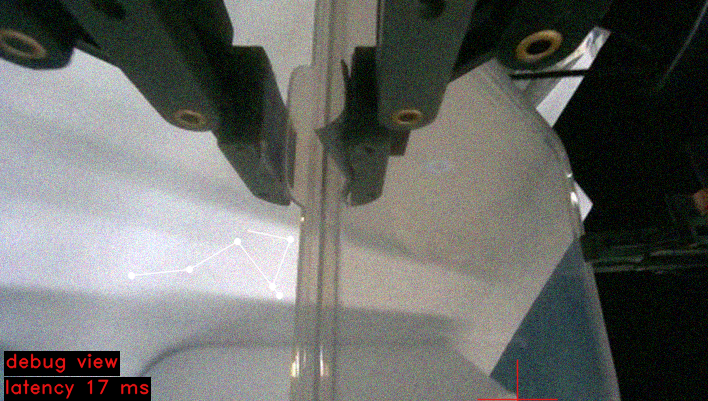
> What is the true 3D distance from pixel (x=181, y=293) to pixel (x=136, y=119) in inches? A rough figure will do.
~4 inches.
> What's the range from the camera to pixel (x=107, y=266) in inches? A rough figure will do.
~6 inches.
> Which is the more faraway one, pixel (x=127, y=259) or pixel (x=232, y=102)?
Pixel (x=127, y=259).
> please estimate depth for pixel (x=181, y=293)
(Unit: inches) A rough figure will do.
~7 inches.
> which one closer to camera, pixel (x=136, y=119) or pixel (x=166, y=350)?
Pixel (x=136, y=119).
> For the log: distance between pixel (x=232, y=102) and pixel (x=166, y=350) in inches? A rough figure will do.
~7 inches.
